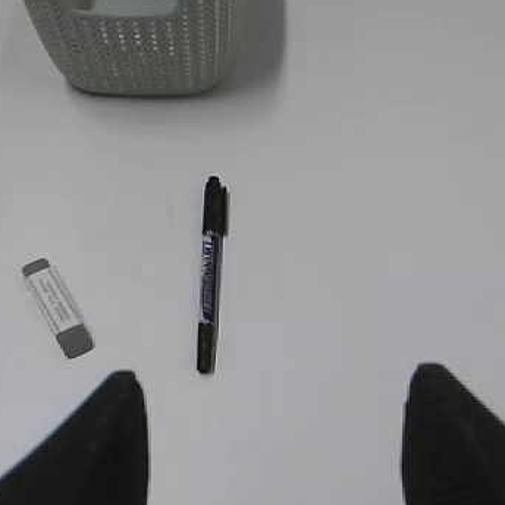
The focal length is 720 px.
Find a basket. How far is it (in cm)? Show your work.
Position in the image: (137, 19)
Opposite edges: (33, 22), (235, 22)
Apparent span = 235 - 33 = 202 px
True span ~ 12.9 cm
Depth = focal length * true span / apparent span = 720 * 12.9 / 202 = 46.0 cm
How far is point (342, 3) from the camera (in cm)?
58.9
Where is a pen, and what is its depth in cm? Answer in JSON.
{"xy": [209, 273], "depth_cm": 40.8}
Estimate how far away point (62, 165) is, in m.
0.471
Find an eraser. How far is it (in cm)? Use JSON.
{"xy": [56, 307], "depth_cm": 38.8}
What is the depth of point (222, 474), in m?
0.344
